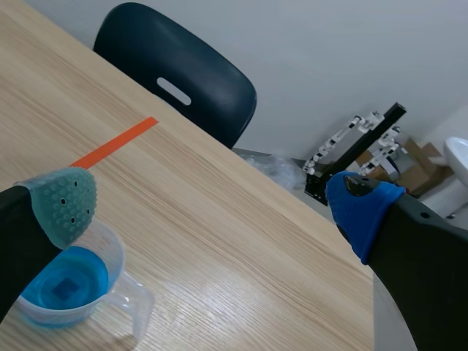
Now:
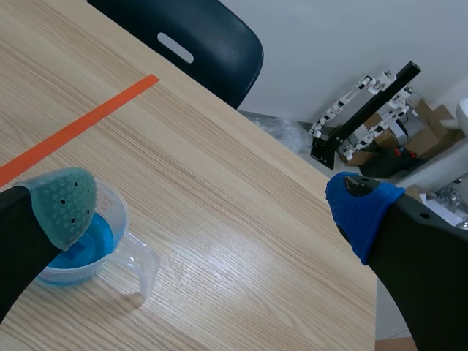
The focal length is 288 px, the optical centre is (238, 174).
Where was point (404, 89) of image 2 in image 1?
[391, 128]
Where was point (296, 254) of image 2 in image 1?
[291, 293]
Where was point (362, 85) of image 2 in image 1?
[352, 125]
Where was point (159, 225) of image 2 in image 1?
[154, 264]
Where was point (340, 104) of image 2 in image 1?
[332, 142]
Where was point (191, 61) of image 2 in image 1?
[188, 103]
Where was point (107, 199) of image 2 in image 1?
[105, 238]
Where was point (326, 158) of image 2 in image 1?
[320, 194]
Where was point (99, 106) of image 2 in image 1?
[100, 147]
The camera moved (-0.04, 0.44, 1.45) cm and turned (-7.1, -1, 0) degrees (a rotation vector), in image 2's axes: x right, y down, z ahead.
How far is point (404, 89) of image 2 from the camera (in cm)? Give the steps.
Match in image 1: (391, 128)
Lens distortion: small
With the camera's turn undone = (391, 128) rotated by (7.1, 1, 0) degrees = (402, 90)
Shift in x = 402 − 404 = -2 px, too small to triangulate
Depth ≈ 155.3 cm
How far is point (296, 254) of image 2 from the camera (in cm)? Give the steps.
Match in image 1: (291, 293)
Lens distortion: small
With the camera's turn undone = (291, 293) rotated by (7.1, 1, 0) degrees = (294, 253)
Shift in x = 294 − 296 = -2 px, too small to triangulate
Depth ≈ 45.0 cm
